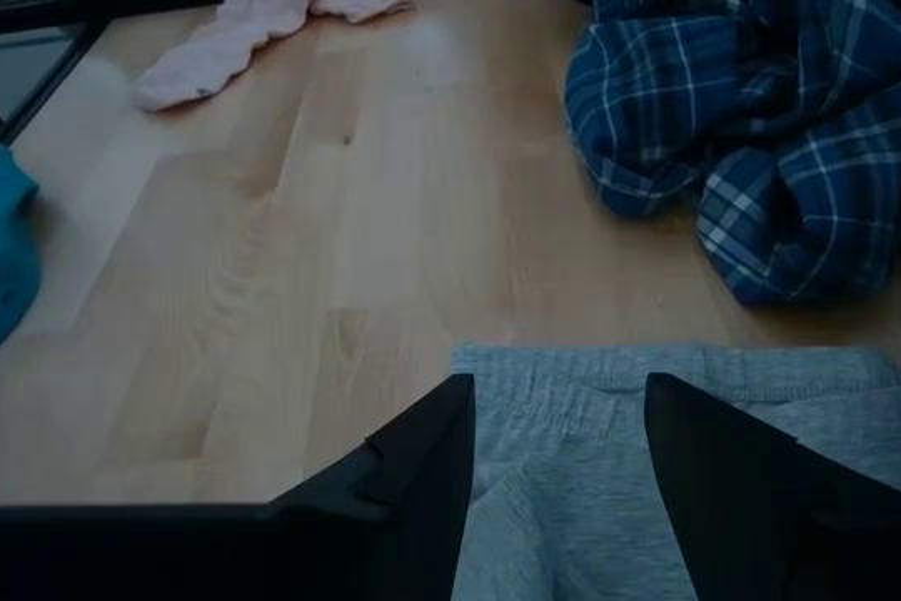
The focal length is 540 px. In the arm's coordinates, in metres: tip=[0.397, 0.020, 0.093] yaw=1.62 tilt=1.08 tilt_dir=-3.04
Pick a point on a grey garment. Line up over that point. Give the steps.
Grey garment: pixel (568, 536)
Where the gripper would land: (564, 541)
Error right in the image ≈ 0.002 m
Error up in the image ≈ 0.001 m
Image right, in the arm's axes = (cos(yaw), sin(yaw)) = (cos(1.62), sin(1.62)) = (-0.049, 0.999)
Image up, in the arm's axes = (-sin(yaw), cos(yaw)) = (-0.999, -0.049)
Move = error right × image right + error up × image up = 0.002 × (-0.049, 0.999) + 0.001 × (-0.999, -0.049) = (-0.001, 0.002) m
Goal = tip + move = (0.397, 0.020) + (-0.001, 0.002) = (0.396, 0.022) m
Distance to move = √((-0.001)² + 0.002²) = 0.002 m
Lined up already (within 0.02 m)? 0.002 < 0.02, so yes
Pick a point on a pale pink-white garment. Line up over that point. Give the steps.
Pale pink-white garment: pixel (197, 65)
Where the gripper would land: (564, 541)
Error right in the image ≈ -0.244 m
Error up in the image ≈ 0.329 m
Image right, in the arm's axes = (cos(yaw), sin(yaw)) = (cos(1.62), sin(1.62)) = (-0.049, 0.999)
Image up, in the arm's axes = (-sin(yaw), cos(yaw)) = (-0.999, -0.049)
Move = error right × image right + error up × image up = -0.244 × (-0.049, 0.999) + 0.329 × (-0.999, -0.049) = (-0.317, -0.260) m
Goal = tip + move = (0.397, 0.020) + (-0.317, -0.260) = (0.080, -0.240) m
Distance to move = √((-0.317)² + (-0.260)²) = 0.410 m
Lined up already (within 0.02 m)? 0.410 ≥ 0.02, so no
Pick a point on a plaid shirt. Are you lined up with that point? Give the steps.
Plaid shirt: pixel (743, 106)
Where the gripper would land: (564, 541)
Error right in the image ≈ 0.088 m
Error up in the image ≈ 0.155 m
Image right, in the arm's axes = (cos(yaw), sin(yaw)) = (cos(1.62), sin(1.62)) = (-0.049, 0.999)
Image up, in the arm's axes = (-sin(yaw), cos(yaw)) = (-0.999, -0.049)
Move = error right × image right + error up × image up = 0.088 × (-0.049, 0.999) + 0.155 × (-0.999, -0.049) = (-0.159, 0.080) m
Goal = tip + move = (0.397, 0.020) + (-0.159, 0.080) = (0.238, 0.100) m
Distance to move = √((-0.159)² + 0.080²) = 0.178 m
Lined up (within 0.02 m)? 0.178 ≥ 0.02, so no
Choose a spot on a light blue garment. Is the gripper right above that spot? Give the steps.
Light blue garment: pixel (5, 264)
Where the gripper would land: (564, 541)
Error right in the image ≈ -0.264 m
Error up in the image ≈ 0.128 m
Image right, in the arm's axes = (cos(yaw), sin(yaw)) = (cos(1.62), sin(1.62)) = (-0.049, 0.999)
Image up, in the arm's axes = (-sin(yaw), cos(yaw)) = (-0.999, -0.049)
Move = error right × image right + error up × image up = -0.264 × (-0.049, 0.999) + 0.128 × (-0.999, -0.049) = (-0.115, -0.270) m
Goal = tip + move = (0.397, 0.020) + (-0.115, -0.270) = (0.282, -0.250) m
Distance to move = √((-0.115)² + (-0.270)²) = 0.293 m
Lined up (within 0.02 m)? 0.293 ≥ 0.02, so no
